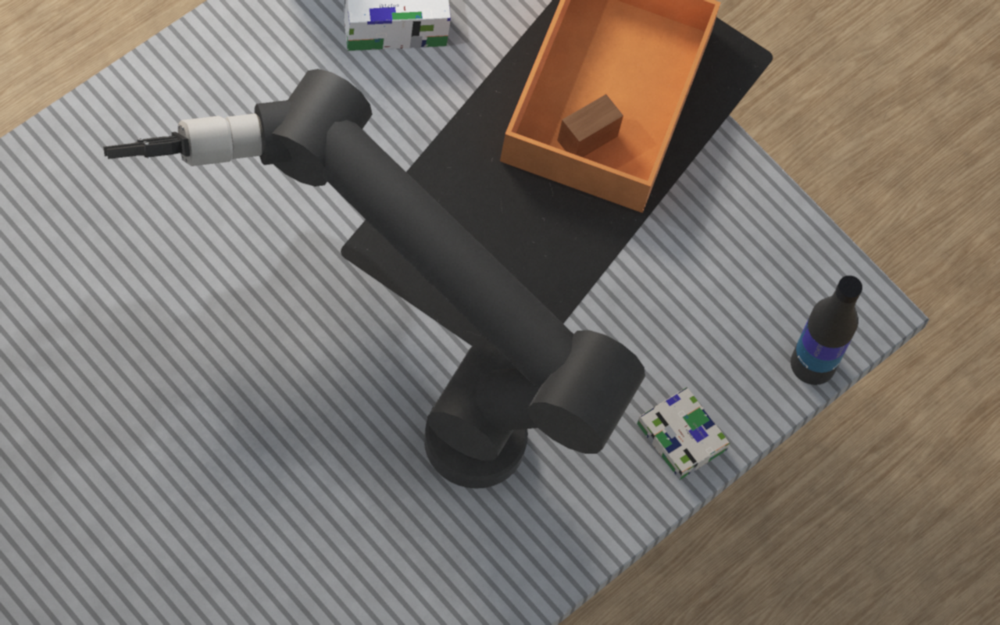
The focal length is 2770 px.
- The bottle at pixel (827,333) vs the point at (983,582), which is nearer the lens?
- The bottle at pixel (827,333)
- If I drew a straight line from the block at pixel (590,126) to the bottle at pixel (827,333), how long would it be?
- 44 cm
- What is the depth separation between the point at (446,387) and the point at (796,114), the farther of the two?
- 116 cm
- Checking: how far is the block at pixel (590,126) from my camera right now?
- 362 cm
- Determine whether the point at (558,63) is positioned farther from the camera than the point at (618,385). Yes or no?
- Yes
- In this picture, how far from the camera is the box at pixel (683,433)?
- 348 cm
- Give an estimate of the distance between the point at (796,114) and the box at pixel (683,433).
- 116 cm
